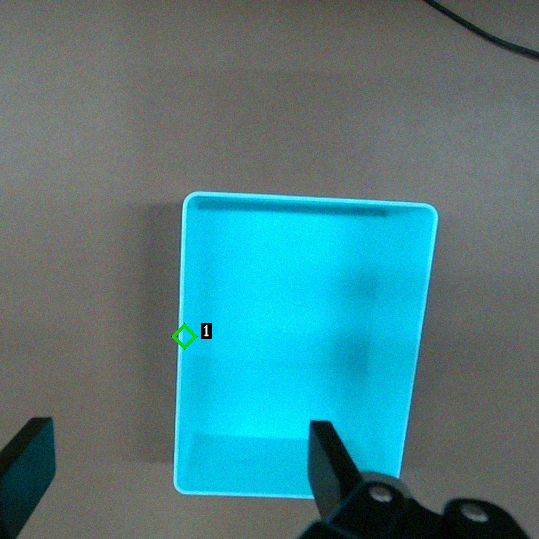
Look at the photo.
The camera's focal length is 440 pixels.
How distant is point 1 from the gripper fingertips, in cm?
I estimate 27.4cm.
